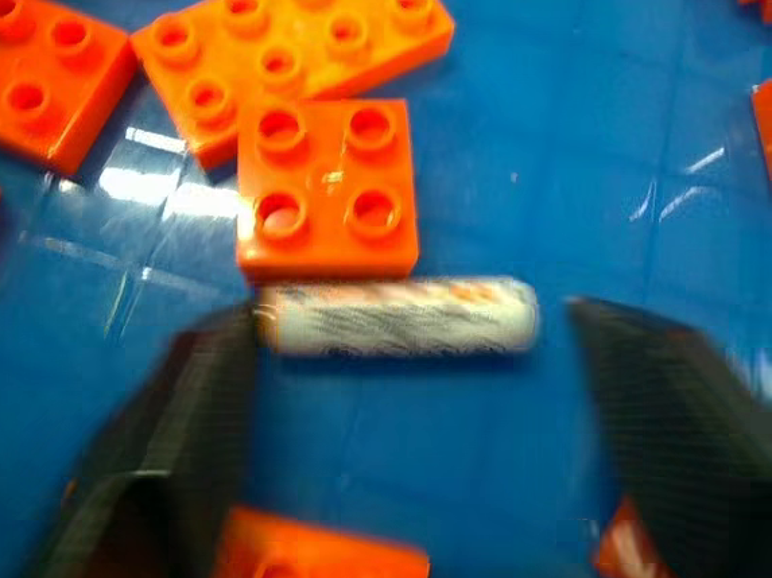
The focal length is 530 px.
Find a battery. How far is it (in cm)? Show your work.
Pixel: (395, 315)
Edge pixels: (260, 321), (538, 313)
Size in pixels = √((538 - 260)² + (321 - 313)²) = 278 px
Real size ≈ 4.9 cm
Distance from the camera = focal length × real size / size in pixels = 530 × 4.9 / 278 = 9.3 cm
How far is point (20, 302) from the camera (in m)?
0.100
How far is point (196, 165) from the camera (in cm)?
11.0
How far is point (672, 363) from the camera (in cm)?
7.1
